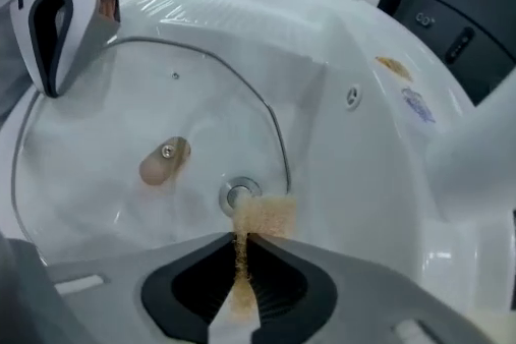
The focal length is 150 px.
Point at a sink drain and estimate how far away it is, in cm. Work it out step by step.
Position in the image: (239, 186)
Edges: (220, 204), (252, 181)
Apparent size = √((252 − 220)² + (204 − 181)²) = 39 px
Physical size ≈ 5.6 cm
Distance = focal length × physical size ÷ apparent size = 150 × 5.6 ÷ 39 = 21.5 cm
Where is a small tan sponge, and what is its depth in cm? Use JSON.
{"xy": [266, 216], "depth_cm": 12.3}
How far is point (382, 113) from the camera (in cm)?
8.8
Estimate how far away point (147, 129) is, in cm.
20.7
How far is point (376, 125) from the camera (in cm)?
9.3
